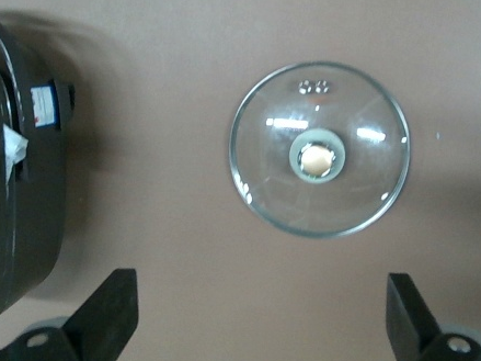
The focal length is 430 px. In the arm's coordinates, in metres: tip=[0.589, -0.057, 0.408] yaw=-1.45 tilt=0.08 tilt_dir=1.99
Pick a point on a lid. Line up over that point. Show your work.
Lid: pixel (321, 138)
Spot straight below the gripper: (303, 152)
Offset right in the picture: about 0.023 m
Offset up in the picture: about 0.015 m
Picture right, in the arm's axes = (cos(yaw), sin(yaw)) = (cos(-1.45), sin(-1.45)) = (0.121, -0.993)
Picture up, in the arm's axes = (-sin(yaw), cos(yaw)) = (0.993, 0.121)
Move = offset right * picture right + offset up * picture up = 0.023 * (0.121, -0.993) + 0.015 * (0.993, 0.121) = (0.018, -0.021) m
Target = tip + move = (0.589, -0.057) + (0.018, -0.021) = (0.607, -0.078) m
Distance to move = sqrt(0.018^2 + (-0.021)^2) = 0.028 m
Lined up already (within 0.02 m)? 0.028 >= 0.02, so no
